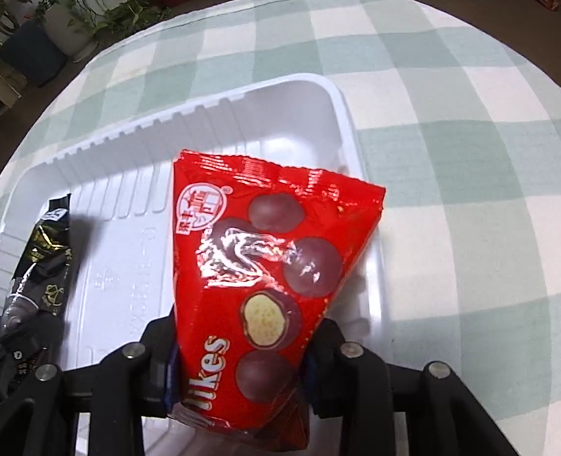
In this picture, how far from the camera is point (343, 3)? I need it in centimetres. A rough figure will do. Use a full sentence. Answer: The camera sees point (343, 3) at a depth of 23 centimetres.
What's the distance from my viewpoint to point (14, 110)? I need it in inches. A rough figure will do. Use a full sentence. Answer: Point (14, 110) is at a depth of 67 inches.
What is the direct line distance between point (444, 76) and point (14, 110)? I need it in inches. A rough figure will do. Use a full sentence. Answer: Point (444, 76) and point (14, 110) sit about 118 inches from each other.
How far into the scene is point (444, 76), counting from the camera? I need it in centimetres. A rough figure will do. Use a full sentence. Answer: The camera is separated from point (444, 76) by 17 centimetres.
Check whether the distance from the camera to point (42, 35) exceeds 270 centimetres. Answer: Nope.
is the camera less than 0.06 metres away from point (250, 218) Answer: Nope.
